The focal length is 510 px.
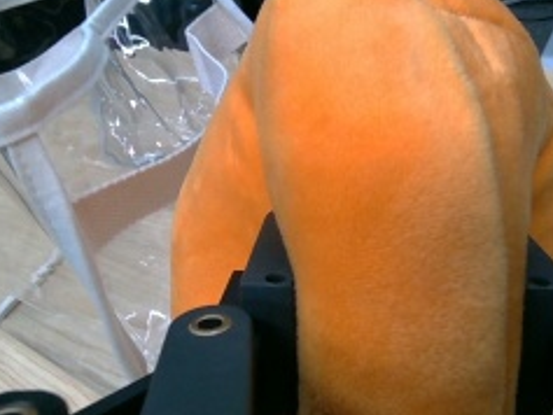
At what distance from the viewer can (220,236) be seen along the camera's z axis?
0.380 feet

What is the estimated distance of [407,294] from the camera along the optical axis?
0.209 feet

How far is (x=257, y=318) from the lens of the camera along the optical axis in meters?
0.08

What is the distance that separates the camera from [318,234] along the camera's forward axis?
0.07m

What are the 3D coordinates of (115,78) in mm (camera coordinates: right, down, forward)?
(-127, -104, 435)

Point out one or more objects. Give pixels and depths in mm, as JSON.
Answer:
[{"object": "plush", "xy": [400, 217], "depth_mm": 64}, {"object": "bag", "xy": [26, 99], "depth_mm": 157}]

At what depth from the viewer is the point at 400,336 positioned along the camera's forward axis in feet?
0.21

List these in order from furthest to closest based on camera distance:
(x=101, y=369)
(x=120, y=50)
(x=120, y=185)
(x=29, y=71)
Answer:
(x=120, y=50)
(x=29, y=71)
(x=101, y=369)
(x=120, y=185)

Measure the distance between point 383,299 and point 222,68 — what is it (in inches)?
8.35

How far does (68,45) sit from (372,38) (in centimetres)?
38.2

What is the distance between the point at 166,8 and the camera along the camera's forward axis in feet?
1.35

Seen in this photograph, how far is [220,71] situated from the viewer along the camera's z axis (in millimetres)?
257

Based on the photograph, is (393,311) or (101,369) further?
(101,369)

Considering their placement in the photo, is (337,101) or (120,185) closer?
(337,101)

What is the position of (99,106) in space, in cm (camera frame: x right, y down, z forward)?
(-14.4, -8.3, 44.5)

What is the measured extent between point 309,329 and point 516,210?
0.03 m

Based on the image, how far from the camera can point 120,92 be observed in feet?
1.44

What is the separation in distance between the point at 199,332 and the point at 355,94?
0.04 metres
